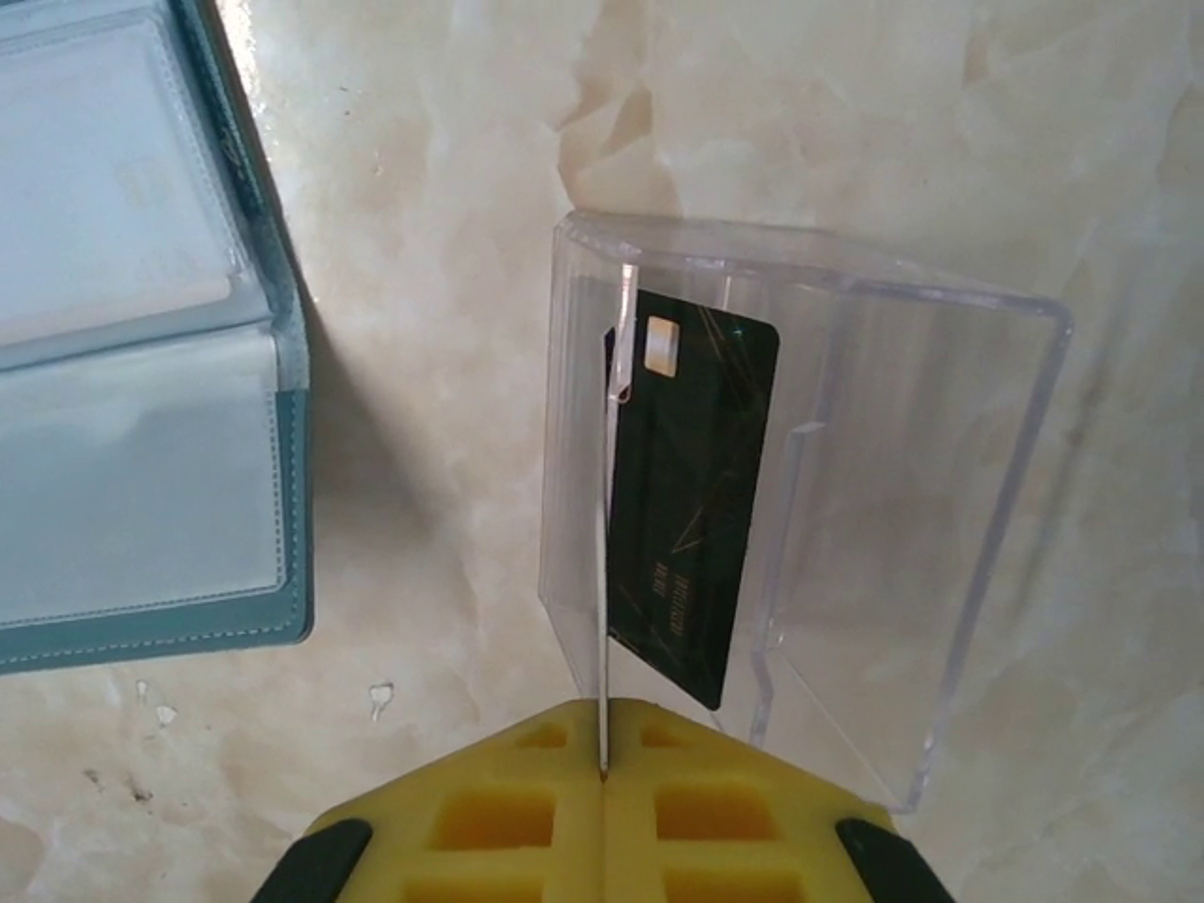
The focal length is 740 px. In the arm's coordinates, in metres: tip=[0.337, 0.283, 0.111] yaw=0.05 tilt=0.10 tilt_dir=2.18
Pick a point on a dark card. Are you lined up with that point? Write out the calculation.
Dark card: pixel (697, 412)
Where the gripper would land: (622, 499)
Gap right in the image ≈ 0.014 m
Gap up in the image ≈ 0.023 m
Image right, in the arm's axes = (cos(yaw), sin(yaw)) = (cos(0.05), sin(0.05)) = (0.999, 0.050)
Image up, in the arm's axes = (-sin(yaw), cos(yaw)) = (-0.050, 0.999)
Move = gap right × image right + gap up × image up = 0.014 × (0.999, 0.050) + 0.023 × (-0.050, 0.999) = (0.013, 0.024) m
Target = tip + move = (0.337, 0.283) + (0.013, 0.024) = (0.350, 0.307) m
Distance to move = √(0.013² + 0.024²) = 0.027 m
Lined up (within 0.02 m)? 0.027 ≥ 0.02, so no
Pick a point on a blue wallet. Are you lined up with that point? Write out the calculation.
Blue wallet: pixel (157, 358)
Where the gripper would land: (622, 499)
Gap right in the image ≈ -0.110 m
Gap up in the image ≈ 0.028 m
Image right, in the arm's axes = (cos(yaw), sin(yaw)) = (cos(0.05), sin(0.05)) = (0.999, 0.050)
Image up, in the arm's axes = (-sin(yaw), cos(yaw)) = (-0.050, 0.999)
Move = gap right × image right + gap up × image up = -0.110 × (0.999, 0.050) + 0.028 × (-0.050, 0.999) = (-0.111, 0.022) m
Target = tip + move = (0.337, 0.283) + (-0.111, 0.022) = (0.226, 0.305) m
Distance to move = √((-0.111)² + 0.022²) = 0.113 m
Lined up (within 0.02 m)? 0.113 ≥ 0.02, so no
